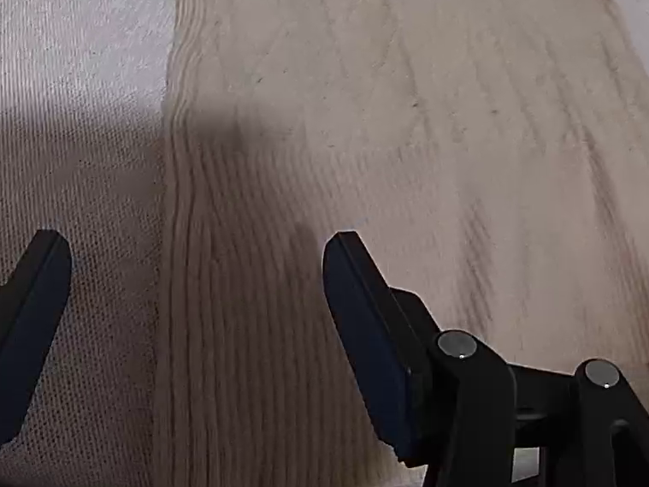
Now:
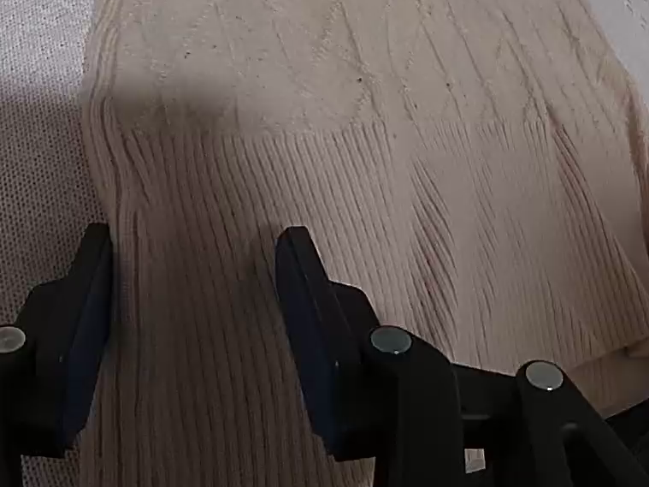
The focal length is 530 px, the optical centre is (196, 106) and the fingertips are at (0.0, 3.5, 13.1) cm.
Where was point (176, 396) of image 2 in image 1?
[246, 383]
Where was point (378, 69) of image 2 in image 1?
[431, 95]
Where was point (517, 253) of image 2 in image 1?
[554, 269]
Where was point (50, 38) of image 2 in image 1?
[136, 57]
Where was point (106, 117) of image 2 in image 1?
[187, 132]
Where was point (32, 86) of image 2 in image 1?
[121, 100]
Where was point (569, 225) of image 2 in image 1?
[604, 245]
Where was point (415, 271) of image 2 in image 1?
[460, 283]
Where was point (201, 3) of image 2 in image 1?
[272, 30]
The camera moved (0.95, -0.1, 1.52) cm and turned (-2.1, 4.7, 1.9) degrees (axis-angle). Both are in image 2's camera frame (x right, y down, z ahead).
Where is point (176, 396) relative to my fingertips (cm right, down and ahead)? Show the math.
In image 1: (246, 383)
Lens distortion: noticeable, but triangulation still works here
Corrected for the turn = (246, 383) rotated by (2.1, -4.7, -1.9) degrees = (210, 356)
Disparity in y = 356 - 396 = -40 px
Pixels from centre = 356 - 106 = 250 px
Depth = (focal length * move down - pixels from centre * move ahead) / disparity = (530 * (-0.1) - 250 * 1.52) / (-40) = (-53 - 380) / (-40) = -433 / (-40) = 10.8 cm
Right of the camera: about -0.5 cm
Down from the camera: about 6.6 cm
From the fingertips = (right, down, depth) - fingertips = (-0.5, 6.6, 10.8) - (0.0, 3.5, 13.1) = (-0.5, 3.1, -2.3) cm
Would closing now pinch that exact spot? no
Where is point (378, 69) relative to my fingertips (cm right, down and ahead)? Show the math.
In image 1: (431, 95)
Lens distortion: too large to triangulate
Depth: about 18.0 cm
Right of the camera: about 6.4 cm
Down from the camera: about -1.3 cm
From the fingertips = (right, down, depth) - fingertips = (6.4, -1.3, 18.0) - (0.0, 3.5, 13.1) = (6.4, -4.8, 4.9) cm
Would closing now pinch that exact spot? no
